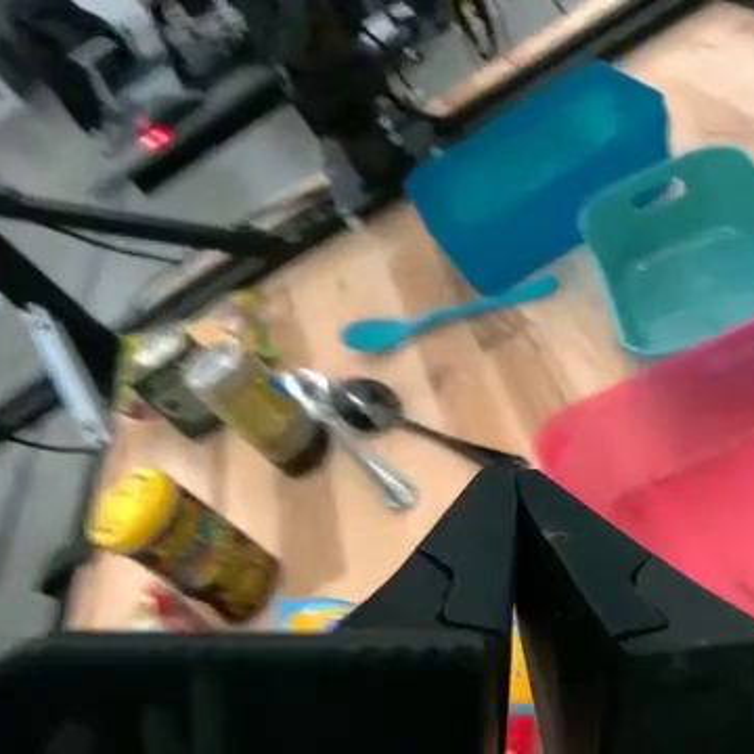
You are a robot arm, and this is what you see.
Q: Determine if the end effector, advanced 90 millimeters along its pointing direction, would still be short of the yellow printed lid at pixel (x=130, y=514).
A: yes
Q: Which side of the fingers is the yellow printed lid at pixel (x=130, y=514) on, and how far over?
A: left 179 millimeters
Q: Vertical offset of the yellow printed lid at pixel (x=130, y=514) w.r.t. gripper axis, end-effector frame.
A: down 134 millimeters
